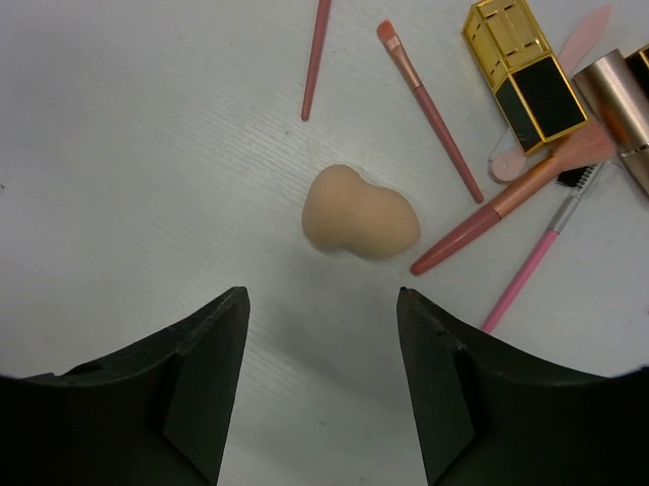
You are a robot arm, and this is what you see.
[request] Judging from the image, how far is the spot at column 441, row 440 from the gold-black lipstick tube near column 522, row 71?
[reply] About 0.163 m.
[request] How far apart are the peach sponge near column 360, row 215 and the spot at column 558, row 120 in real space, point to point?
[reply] Straight line: 0.099 m.
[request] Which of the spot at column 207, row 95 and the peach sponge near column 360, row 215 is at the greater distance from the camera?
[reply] The farther one is the spot at column 207, row 95.
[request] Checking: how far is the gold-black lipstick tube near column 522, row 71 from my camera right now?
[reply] The gold-black lipstick tube near column 522, row 71 sits about 0.179 m away.
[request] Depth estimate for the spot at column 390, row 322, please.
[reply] Approximately 0.204 m.
